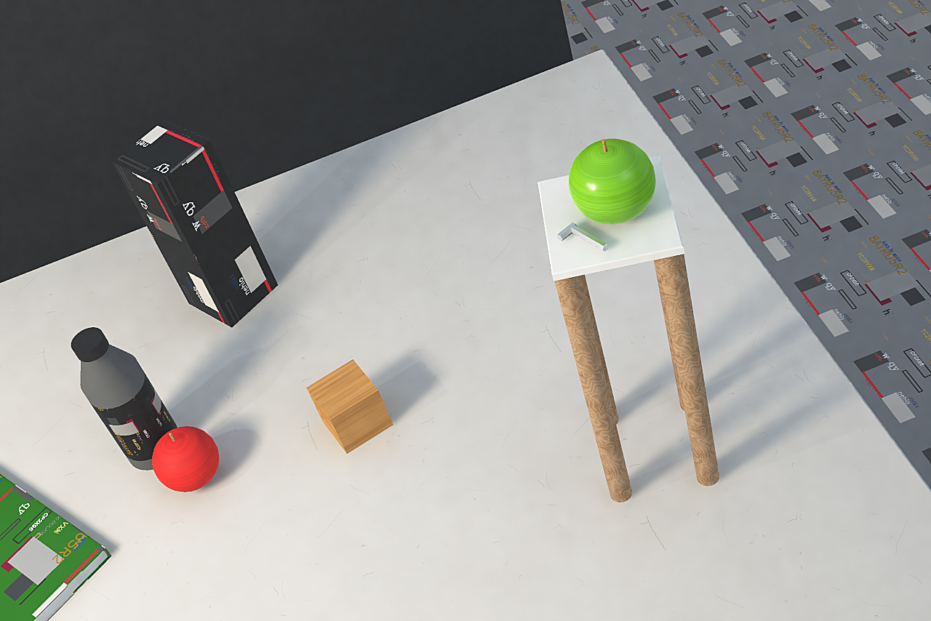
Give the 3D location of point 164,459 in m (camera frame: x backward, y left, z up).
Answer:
(-1.217, 0.273, -0.135)

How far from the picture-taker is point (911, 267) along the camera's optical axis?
221.5 cm

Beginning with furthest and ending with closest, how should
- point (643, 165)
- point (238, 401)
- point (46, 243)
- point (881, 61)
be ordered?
point (881, 61)
point (46, 243)
point (238, 401)
point (643, 165)

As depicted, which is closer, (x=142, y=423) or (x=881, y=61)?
(x=142, y=423)

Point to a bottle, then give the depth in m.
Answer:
(121, 396), 1.210 m

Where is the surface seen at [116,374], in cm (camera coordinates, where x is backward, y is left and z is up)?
(-120.2, 31.3, -5.7)

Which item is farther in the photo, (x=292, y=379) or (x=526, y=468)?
(x=292, y=379)

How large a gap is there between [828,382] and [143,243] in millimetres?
780

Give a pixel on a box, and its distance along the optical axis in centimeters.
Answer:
(196,222), 130.5 centimeters

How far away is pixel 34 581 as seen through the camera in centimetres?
120.2

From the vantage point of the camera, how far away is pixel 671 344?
112.2cm

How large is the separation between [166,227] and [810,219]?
4.476 ft

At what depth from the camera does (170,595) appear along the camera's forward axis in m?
1.174

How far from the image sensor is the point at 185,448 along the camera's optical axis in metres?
1.216

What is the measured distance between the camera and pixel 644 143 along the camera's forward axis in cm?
144.3

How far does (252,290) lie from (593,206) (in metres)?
0.562

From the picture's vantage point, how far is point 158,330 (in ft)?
4.645

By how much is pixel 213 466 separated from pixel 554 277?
0.445 meters

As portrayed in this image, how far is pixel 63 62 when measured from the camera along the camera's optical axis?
159.4cm
